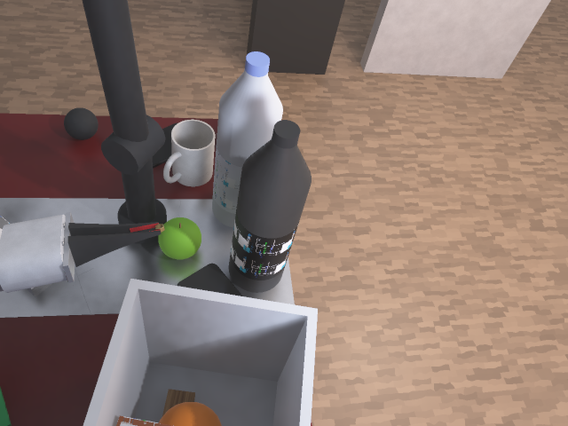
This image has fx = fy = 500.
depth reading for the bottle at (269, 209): 608 millimeters
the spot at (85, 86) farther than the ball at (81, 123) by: 1105 millimeters
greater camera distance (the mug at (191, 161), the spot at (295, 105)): The spot at (295, 105)
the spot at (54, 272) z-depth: 514 millimeters
